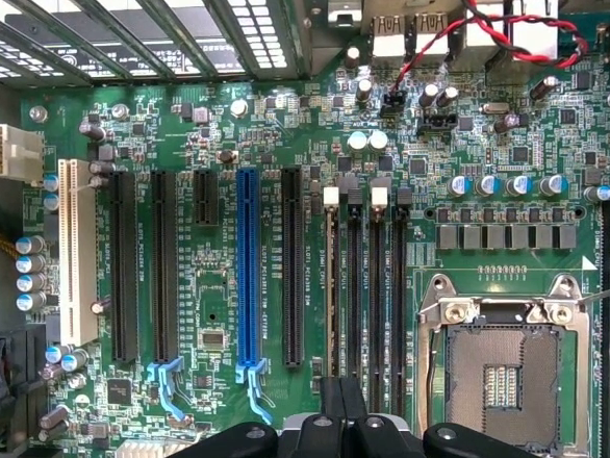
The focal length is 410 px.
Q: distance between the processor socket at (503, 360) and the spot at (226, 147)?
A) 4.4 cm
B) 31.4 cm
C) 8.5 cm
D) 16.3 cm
D)
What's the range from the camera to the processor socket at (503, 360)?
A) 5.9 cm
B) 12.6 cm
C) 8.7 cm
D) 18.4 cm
D)
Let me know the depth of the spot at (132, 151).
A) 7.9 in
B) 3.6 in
A)
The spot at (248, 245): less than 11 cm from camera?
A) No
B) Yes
A)
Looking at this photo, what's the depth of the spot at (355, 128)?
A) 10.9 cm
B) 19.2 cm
B)
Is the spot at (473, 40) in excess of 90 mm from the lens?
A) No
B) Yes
B)
